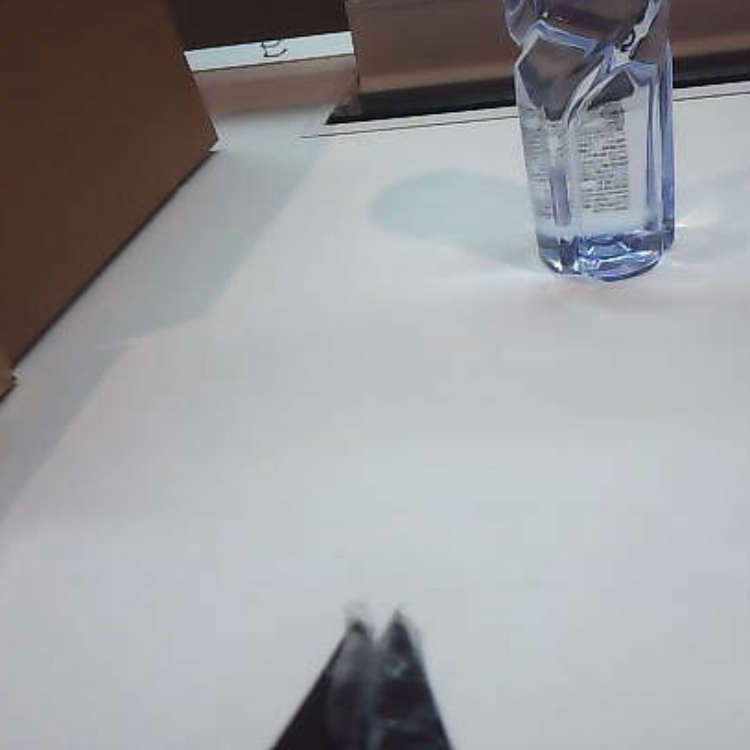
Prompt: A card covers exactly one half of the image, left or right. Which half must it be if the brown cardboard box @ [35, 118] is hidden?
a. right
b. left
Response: b

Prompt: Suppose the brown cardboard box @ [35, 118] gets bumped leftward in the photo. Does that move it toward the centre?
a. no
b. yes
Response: a

